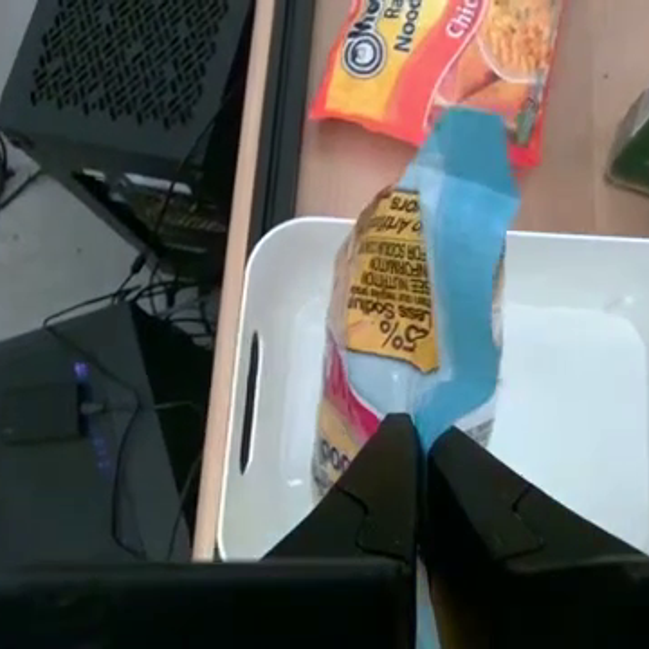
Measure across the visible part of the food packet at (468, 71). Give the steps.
Actual size ≈ 10.8 cm
Edges: (332, 50), (547, 84)
Size in the image = √((547 - 332)² + (84 - 50)²) = 218 px
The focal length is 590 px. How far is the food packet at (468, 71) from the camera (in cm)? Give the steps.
Depth = focal length × actual size / size in the image = 590 × 10.8 / 218 = 29.2 cm
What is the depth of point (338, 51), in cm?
29.2
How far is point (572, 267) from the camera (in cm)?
23.5
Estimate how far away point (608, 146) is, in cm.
30.8
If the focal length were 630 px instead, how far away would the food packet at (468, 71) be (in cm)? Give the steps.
Depth = focal length × actual size / size in the image = 630 × 10.8 / 218 = 31.2 cm
